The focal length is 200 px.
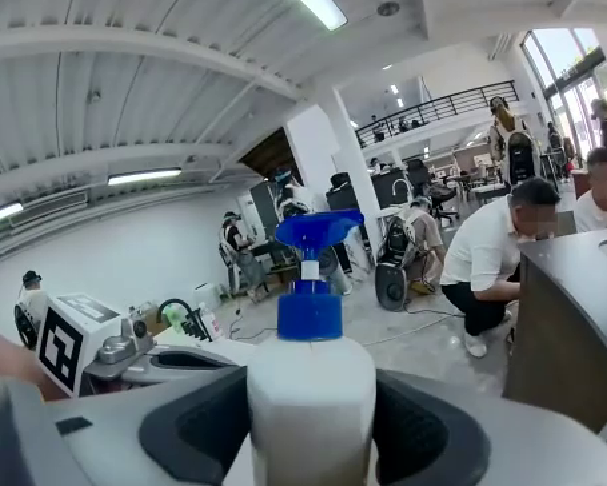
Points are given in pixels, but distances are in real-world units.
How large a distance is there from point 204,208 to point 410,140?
7.14 metres

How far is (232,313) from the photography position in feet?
10.70

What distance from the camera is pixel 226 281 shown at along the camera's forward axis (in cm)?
487.4

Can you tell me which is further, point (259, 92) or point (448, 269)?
point (259, 92)

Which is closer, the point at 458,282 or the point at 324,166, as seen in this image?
the point at 458,282

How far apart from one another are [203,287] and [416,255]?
4.08m

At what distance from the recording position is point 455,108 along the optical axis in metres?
5.62

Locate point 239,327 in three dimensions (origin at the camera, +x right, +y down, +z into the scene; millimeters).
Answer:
(-887, 1135, 2549)

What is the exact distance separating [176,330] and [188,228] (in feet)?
12.17

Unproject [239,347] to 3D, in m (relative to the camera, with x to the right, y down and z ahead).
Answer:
(-0.297, 0.467, 0.823)

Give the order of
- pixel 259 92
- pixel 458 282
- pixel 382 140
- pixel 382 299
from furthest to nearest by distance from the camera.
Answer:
pixel 382 140, pixel 259 92, pixel 382 299, pixel 458 282

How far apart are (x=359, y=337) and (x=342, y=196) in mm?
2291

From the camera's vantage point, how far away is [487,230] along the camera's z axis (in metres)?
0.71

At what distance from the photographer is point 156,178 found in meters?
3.69

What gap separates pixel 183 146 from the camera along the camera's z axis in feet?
9.94

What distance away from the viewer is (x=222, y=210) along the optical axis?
5.32 meters

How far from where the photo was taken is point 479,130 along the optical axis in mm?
5627

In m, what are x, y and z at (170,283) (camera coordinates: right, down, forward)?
(-2.806, 0.780, 3.792)

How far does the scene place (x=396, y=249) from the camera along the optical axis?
1.64 metres

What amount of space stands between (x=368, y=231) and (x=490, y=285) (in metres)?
2.18

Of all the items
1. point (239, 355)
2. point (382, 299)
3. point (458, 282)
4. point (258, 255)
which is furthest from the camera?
point (258, 255)

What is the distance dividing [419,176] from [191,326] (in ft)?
11.71

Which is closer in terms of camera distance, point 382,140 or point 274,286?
point 274,286
